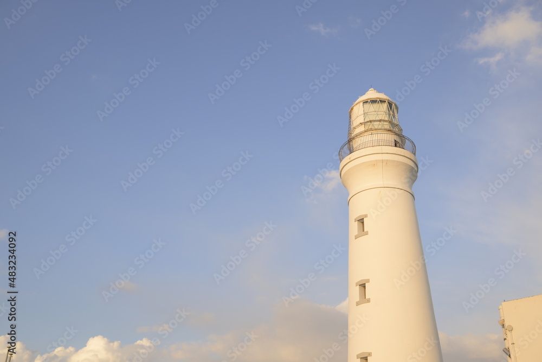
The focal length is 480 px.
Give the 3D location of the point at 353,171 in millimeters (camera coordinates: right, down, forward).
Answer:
(3622, -406, 21125)

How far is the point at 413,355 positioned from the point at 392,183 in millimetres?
6893

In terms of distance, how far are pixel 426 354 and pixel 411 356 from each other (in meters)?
0.67

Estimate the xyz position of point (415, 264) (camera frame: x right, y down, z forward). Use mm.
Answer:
(5788, 3323, 19188)

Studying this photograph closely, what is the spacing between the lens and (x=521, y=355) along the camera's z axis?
1883 cm

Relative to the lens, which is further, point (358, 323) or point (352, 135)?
point (352, 135)

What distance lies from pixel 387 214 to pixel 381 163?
2.19m

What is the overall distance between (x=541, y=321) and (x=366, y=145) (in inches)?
382

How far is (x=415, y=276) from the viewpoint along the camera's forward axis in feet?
62.0

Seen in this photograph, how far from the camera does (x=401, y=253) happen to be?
1908 cm

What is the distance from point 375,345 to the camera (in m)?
17.7

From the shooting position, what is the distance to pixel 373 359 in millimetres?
17516

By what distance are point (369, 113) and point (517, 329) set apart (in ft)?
35.6

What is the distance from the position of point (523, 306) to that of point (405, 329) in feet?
17.4

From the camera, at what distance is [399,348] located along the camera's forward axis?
17344 mm

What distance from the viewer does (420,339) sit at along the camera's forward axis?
17.7 meters

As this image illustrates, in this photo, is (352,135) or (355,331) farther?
(352,135)

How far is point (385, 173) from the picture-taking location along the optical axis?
20438 mm

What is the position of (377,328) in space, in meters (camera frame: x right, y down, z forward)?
(3.98, 5.50, 17.88)

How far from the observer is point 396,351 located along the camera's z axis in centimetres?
1731

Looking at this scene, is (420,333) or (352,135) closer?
(420,333)
